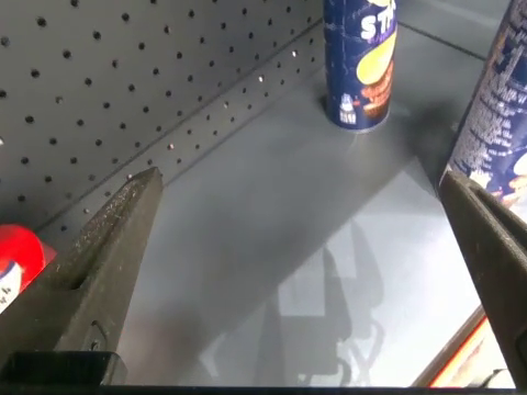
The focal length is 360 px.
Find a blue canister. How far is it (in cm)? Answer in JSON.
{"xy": [358, 20], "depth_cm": 26.3}
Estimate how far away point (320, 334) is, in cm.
28.6
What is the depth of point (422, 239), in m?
0.32
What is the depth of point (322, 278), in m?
0.31
